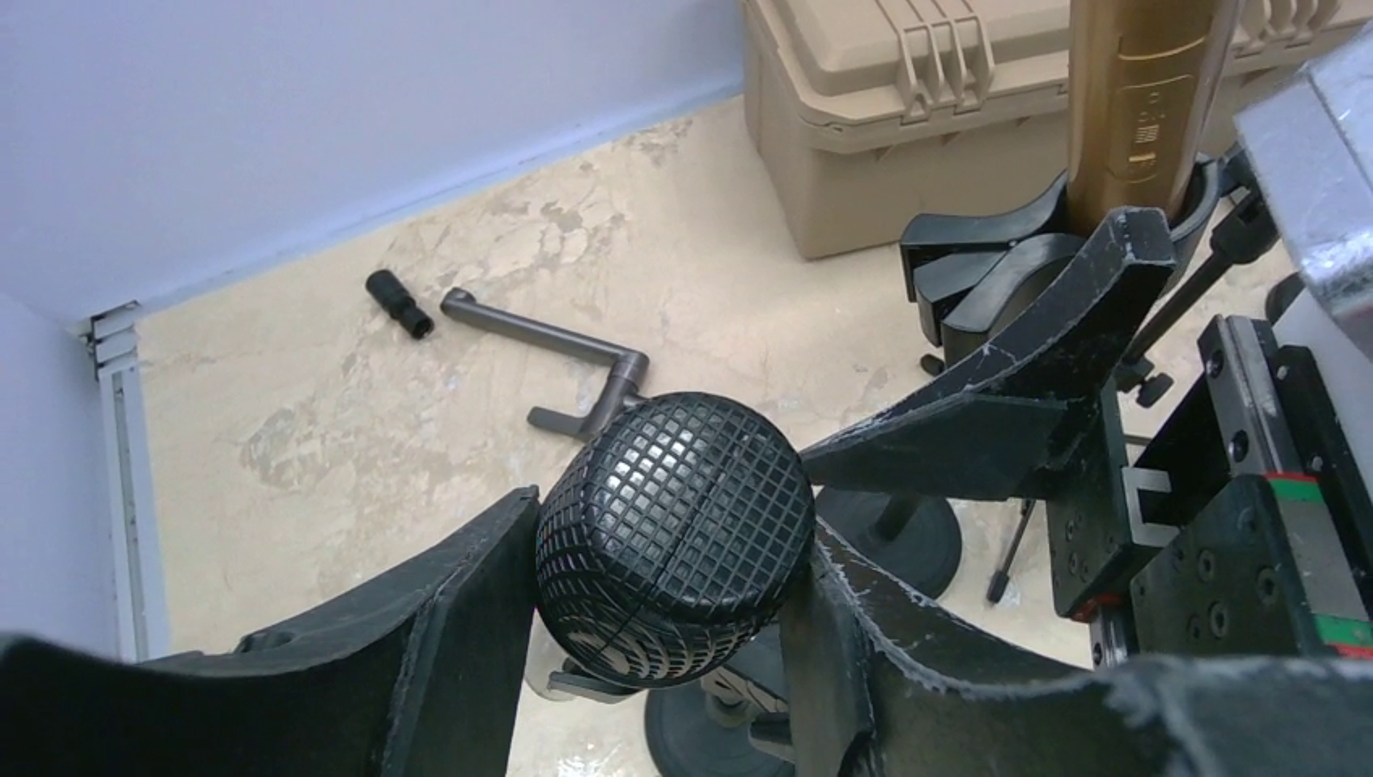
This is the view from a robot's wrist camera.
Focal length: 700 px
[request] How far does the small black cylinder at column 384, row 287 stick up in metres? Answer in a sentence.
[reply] It stands 0.025 meters high.
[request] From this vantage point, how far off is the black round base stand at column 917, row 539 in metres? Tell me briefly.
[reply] Approximately 0.495 meters.
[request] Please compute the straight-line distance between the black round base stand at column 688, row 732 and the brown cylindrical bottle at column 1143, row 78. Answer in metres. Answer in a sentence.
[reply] That's roughly 0.416 meters.
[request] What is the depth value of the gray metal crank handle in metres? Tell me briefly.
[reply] Approximately 0.560 meters.
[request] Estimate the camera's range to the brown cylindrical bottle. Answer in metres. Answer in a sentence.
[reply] Its depth is about 0.163 meters.
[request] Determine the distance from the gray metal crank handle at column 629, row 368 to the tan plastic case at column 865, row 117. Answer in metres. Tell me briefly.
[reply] Around 0.254 meters, point to point.
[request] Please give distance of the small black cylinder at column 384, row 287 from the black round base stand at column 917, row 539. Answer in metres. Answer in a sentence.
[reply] The distance is about 0.489 meters.
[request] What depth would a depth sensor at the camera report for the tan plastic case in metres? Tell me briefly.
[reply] About 0.460 meters from the camera.
